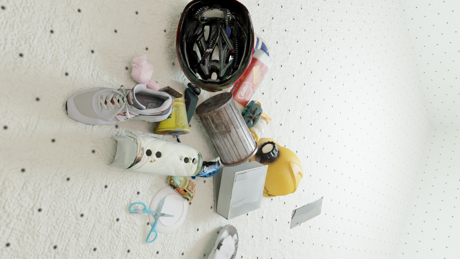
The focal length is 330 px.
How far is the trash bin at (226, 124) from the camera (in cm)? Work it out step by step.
Edge pixels: (210, 97), (243, 162)
Actual span across the view: about 22.8 cm
Span in pixels = sqrt((243 - 210)^2 + (162 - 97)^2) = 73 px
Depth = focal length * actual span / span in pixels = 330 * 22.8 / 73 = 103.1 cm
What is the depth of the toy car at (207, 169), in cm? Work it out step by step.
Edge pixels: (191, 177), (219, 162)
Actual span across the view: about 9.5 cm
Span in pixels = sqrt((219 - 191)^2 + (177 - 162)^2) = 32 px
Depth = focal length * actual span / span in pixels = 330 * 9.5 / 32 = 98.0 cm
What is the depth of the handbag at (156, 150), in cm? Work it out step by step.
Edge pixels: (116, 147), (202, 164)
Actual span across the view: about 22.0 cm
Span in pixels = sqrt((202 - 116)^2 + (164 - 147)^2) = 88 px
Depth = focal length * actual span / span in pixels = 330 * 22.0 / 88 = 82.5 cm
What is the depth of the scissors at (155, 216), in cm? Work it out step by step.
Edge pixels: (134, 202), (155, 240)
Actual span across the view: about 11.7 cm
Span in pixels = sqrt((155 - 134)^2 + (240 - 202)^2) = 43 px
Depth = focal length * actual span / span in pixels = 330 * 11.7 / 43 = 89.8 cm
